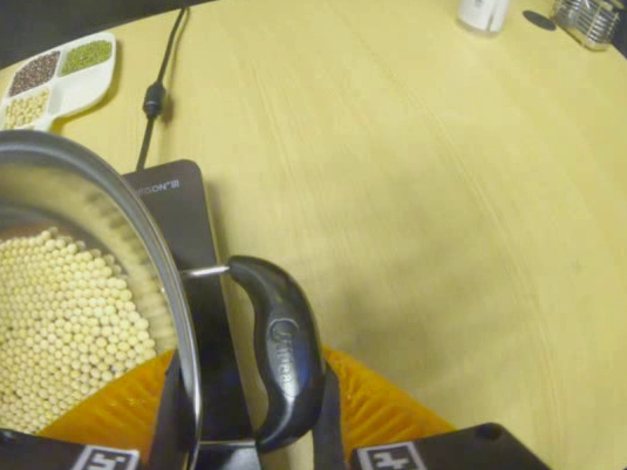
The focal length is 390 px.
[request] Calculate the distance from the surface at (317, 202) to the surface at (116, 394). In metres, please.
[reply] 0.211
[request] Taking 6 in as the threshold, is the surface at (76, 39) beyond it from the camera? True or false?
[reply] True
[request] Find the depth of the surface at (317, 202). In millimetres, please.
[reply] 281
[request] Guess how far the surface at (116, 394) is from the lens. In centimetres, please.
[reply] 10.1
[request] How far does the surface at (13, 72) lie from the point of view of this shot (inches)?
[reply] 13.2
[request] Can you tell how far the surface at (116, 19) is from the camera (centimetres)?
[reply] 36.2
